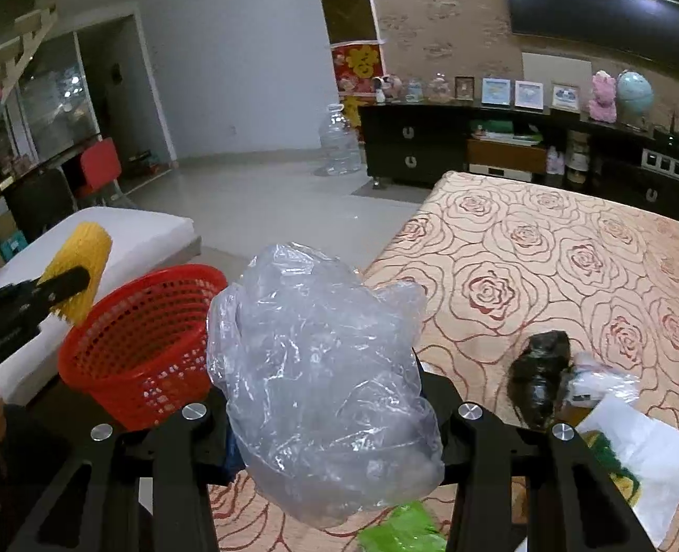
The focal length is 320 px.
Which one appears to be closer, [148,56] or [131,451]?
[131,451]

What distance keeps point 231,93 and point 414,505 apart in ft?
9.578

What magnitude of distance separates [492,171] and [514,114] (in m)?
0.289

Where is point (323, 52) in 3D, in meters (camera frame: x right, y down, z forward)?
(-0.098, -1.433, 1.730)

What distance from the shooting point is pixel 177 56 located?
7.740 feet

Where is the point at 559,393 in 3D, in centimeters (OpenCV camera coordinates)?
(15.5, 8.3, 17.8)

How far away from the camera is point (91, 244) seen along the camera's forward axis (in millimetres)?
197

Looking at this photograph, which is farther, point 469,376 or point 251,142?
point 251,142

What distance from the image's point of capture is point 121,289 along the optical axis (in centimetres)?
34.7

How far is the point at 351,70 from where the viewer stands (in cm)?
169.9

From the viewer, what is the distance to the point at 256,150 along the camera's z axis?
2.590 m

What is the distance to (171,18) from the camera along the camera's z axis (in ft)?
6.806

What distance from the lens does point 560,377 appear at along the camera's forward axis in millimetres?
196

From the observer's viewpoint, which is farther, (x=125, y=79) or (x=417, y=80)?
(x=125, y=79)

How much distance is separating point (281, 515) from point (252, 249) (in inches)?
49.63

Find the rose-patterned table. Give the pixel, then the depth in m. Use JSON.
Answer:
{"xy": [573, 262], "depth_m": 0.344}

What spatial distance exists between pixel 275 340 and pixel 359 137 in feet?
6.858

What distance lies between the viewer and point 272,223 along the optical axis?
5.036 ft

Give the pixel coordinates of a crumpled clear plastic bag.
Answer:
(325, 378)
